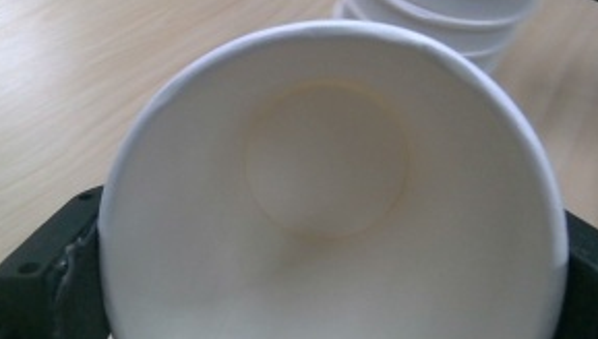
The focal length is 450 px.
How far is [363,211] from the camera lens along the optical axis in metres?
0.115

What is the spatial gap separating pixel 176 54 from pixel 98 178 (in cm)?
13.1

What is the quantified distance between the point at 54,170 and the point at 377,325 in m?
0.236

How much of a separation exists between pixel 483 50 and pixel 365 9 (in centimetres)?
5.1

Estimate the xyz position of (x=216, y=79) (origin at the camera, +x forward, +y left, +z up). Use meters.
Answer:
(0.075, 0.014, 0.015)

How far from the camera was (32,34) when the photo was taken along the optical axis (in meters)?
0.331

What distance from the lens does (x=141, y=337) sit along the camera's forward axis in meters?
0.077

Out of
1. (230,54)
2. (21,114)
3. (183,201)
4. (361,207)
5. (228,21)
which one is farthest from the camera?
(228,21)

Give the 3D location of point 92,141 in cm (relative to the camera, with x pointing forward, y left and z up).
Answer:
(27.8, 13.3, 1.8)

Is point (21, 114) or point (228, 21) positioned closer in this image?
point (21, 114)

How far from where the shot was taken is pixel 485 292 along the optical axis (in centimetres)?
7.9

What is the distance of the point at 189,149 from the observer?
0.086 metres

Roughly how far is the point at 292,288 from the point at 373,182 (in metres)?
0.032

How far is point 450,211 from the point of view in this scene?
9.1 centimetres

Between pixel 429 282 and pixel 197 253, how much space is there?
47mm

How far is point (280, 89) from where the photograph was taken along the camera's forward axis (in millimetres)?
98

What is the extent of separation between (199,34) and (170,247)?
0.315 m

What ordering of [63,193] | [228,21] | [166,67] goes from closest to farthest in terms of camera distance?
[63,193]
[166,67]
[228,21]

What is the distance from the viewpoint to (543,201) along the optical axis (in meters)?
0.070

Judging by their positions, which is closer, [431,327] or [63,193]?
[431,327]

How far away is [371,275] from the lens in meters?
0.099

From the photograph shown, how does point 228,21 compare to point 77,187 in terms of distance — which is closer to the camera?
point 77,187

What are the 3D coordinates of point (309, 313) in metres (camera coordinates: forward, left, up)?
(0.096, -0.002, -0.031)
